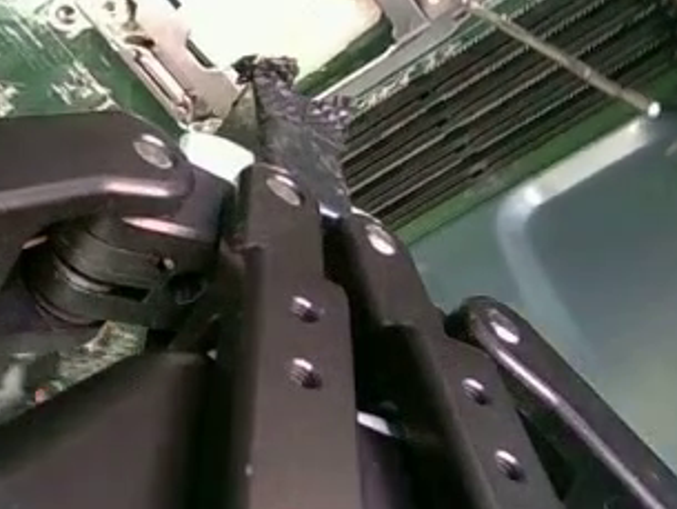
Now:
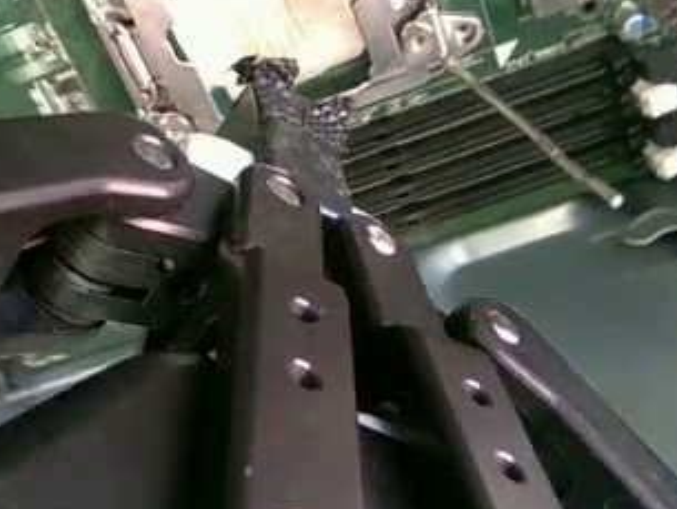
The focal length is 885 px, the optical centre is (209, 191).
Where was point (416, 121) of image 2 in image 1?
[455, 71]
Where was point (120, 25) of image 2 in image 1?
[141, 47]
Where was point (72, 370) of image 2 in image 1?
hidden
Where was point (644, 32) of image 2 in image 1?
out of view
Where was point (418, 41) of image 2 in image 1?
out of view
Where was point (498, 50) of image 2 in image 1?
out of view
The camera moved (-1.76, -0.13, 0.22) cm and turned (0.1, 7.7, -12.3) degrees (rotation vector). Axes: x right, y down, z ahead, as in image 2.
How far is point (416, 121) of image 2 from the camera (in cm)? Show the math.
Match in image 1: (455, 71)
Lens distortion: small
With the camera's turn undone = (455, 71) rotated by (-0.1, -7.7, 12.3) degrees = (351, 117)
Parallax in x = 351 − 416 = -65 px
Pixels from centre = 351 − 209 = 142 px
Depth = (focal length × move right − pixels from centre × move ahead) / parallax = (885 × (-1.76) − 142 × 0.22) / (-65) = (-1557.6 − 31.24) / (-65) = -1588.84 / (-65) = 24.4 cm
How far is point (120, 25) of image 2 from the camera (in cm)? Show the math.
Match in image 1: (141, 47)
Lens distortion: small
With the camera's turn undone = (141, 47) rotated by (-0.1, -7.7, 12.3) degrees = (53, 22)
Parallax in x = 53 − 120 = -67 px
Pixels from centre = 53 − 209 = -156 px
Depth = (focal length × move right − pixels from centre × move ahead) / parallax = (885 × (-1.76) − (-156) × 0.22) / (-67) = (-1557.6 − (-34.32)) / (-67) = -1523.28 / (-67) = 22.7 cm
